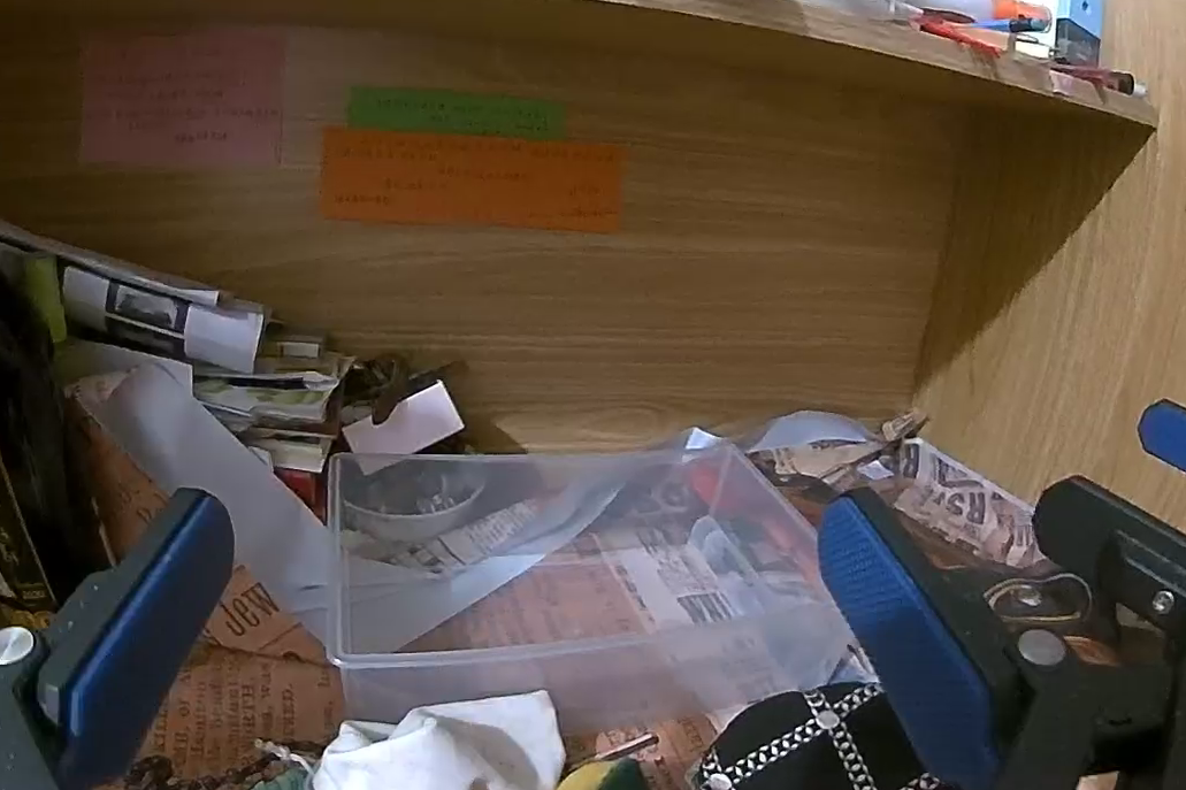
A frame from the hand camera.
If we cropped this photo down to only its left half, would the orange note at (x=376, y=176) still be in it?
Yes.

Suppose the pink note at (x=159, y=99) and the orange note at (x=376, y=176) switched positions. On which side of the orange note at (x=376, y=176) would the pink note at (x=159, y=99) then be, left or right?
Right.

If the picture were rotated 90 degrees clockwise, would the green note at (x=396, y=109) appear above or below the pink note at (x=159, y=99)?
Below.

